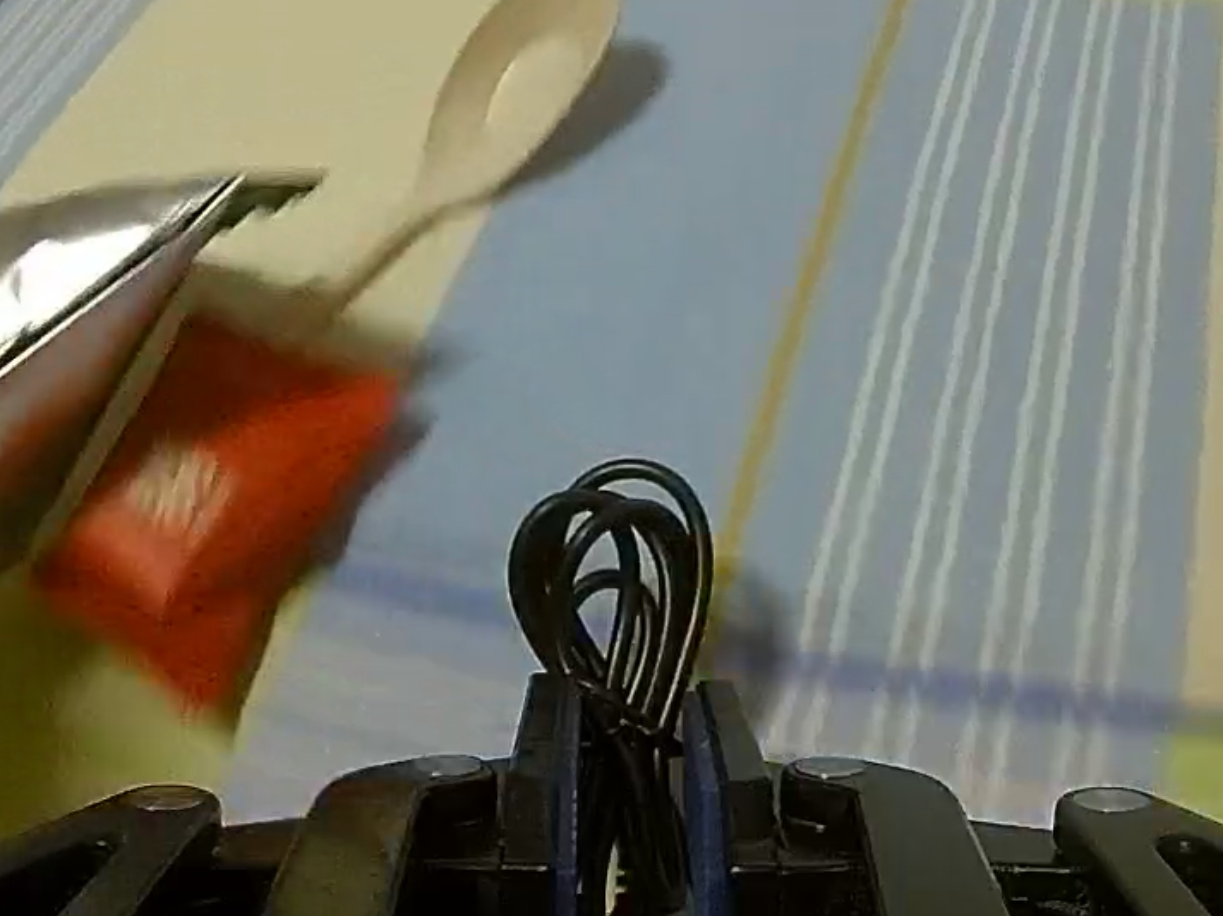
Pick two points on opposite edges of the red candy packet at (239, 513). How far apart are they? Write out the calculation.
Physical size ~ 4.0 cm
Opposite edges: (119, 446), (311, 553)
Size in the image = sqrt((311 - 119)**2 + (553 - 446)**2) = 220 px
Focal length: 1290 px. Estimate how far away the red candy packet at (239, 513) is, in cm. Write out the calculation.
Distance from the camera = focal length * physical size / size in the image = 1290 * 4.0 / 220 = 23.5 cm
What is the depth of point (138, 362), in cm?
20.5
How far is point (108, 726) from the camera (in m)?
0.208
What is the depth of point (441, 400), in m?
0.237
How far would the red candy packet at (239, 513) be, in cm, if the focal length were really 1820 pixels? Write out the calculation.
Distance from the camera = focal length * physical size / size in the image = 1820 * 4.0 / 220 = 33.1 cm
